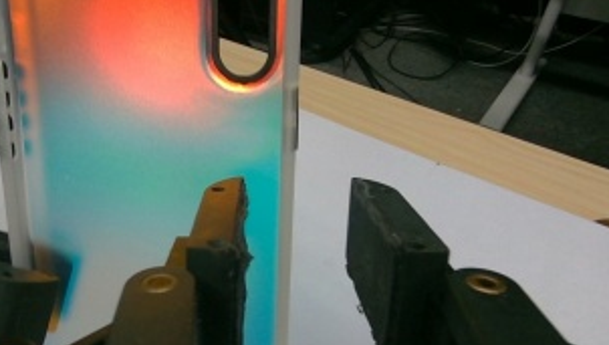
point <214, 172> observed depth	0.11 m.
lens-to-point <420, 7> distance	1.86 m.
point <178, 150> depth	0.11 m.
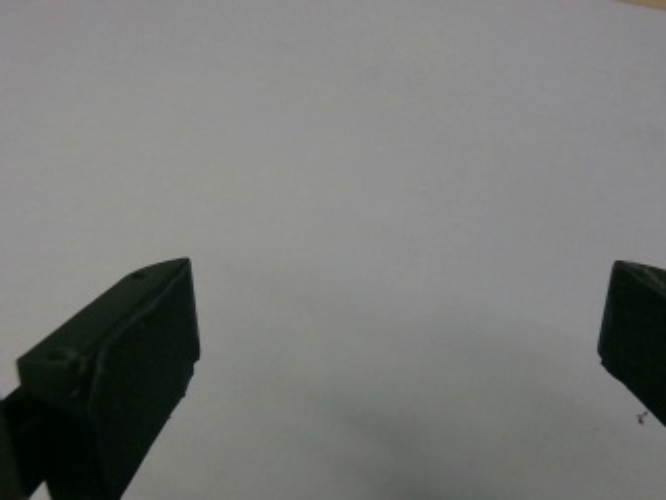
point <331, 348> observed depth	0.15 m.
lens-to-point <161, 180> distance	0.21 m.
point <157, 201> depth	0.20 m.
